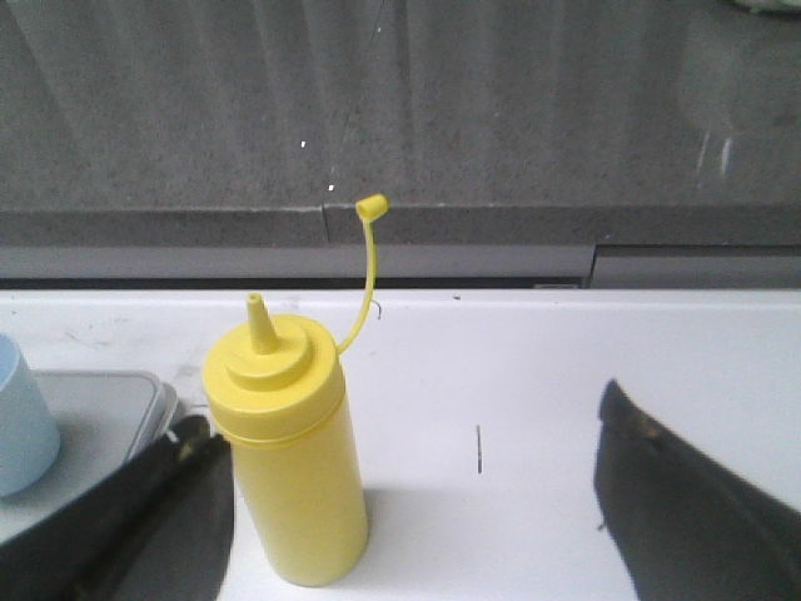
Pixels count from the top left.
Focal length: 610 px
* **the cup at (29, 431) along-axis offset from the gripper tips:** 7.7in
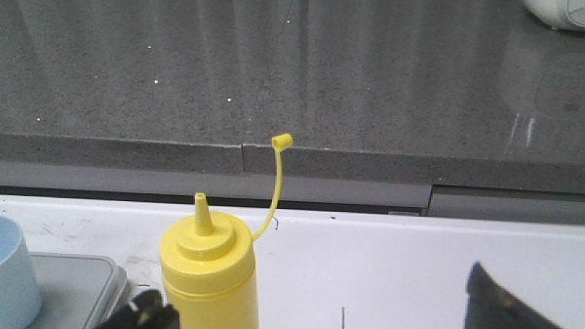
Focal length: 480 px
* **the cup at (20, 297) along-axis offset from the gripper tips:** 9.0in
